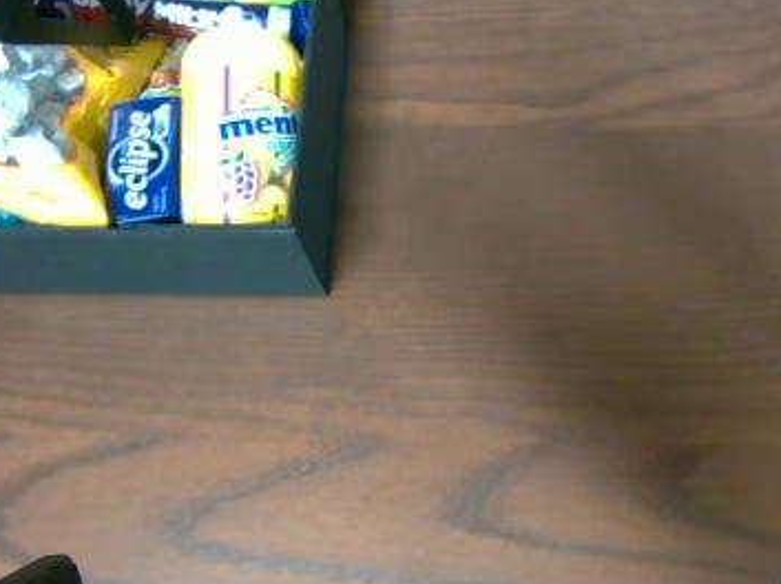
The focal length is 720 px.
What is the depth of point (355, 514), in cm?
34.3
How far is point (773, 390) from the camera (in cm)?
35.0
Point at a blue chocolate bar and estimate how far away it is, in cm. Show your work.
Pixel: (142, 162)
Edge pixels: (107, 161), (178, 161)
Size in the image = 178 - 107 = 71 px
Physical size ≈ 3.6 cm
Distance from the camera = focal length · physical size / size in the image = 720 · 3.6 / 71 = 36.5 cm
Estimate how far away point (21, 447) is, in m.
0.362
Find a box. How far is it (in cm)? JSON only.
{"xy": [151, 259], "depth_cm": 34.2}
